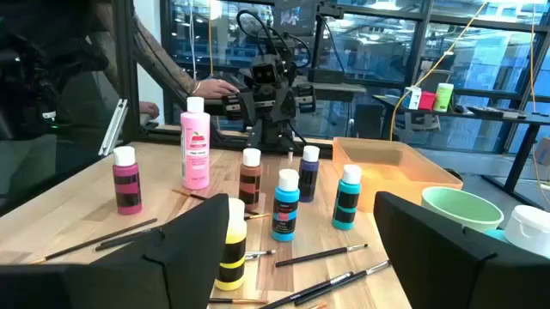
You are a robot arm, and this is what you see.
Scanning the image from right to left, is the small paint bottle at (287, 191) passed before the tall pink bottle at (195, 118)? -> Yes
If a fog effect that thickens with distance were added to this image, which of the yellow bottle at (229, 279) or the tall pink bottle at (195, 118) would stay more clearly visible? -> The yellow bottle
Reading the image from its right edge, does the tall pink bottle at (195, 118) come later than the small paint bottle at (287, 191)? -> Yes
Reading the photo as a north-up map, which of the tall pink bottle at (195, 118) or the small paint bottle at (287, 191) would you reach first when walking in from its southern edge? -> The small paint bottle
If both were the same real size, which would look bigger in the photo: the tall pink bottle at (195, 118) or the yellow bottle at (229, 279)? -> The yellow bottle
